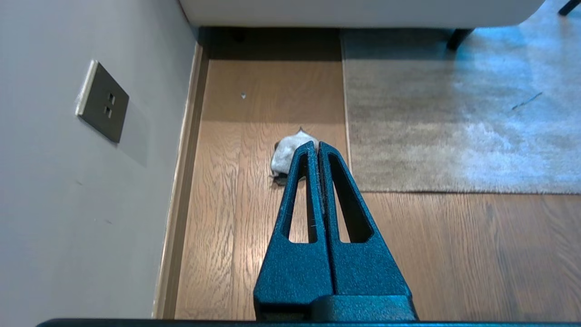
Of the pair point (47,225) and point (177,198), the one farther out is point (177,198).
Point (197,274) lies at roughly 671 millimeters from the camera.
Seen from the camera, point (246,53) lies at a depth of 886 millimeters.
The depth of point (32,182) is 300 millimeters.
